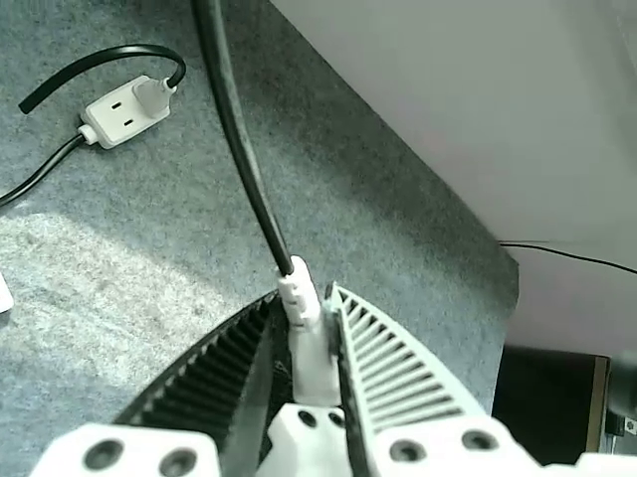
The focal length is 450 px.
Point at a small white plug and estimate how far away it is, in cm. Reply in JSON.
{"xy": [315, 367], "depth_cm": 12.6}
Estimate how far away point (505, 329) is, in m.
0.66
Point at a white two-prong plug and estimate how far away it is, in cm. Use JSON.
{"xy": [137, 104], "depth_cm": 29.7}
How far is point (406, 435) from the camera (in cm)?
7.6
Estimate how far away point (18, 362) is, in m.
0.26
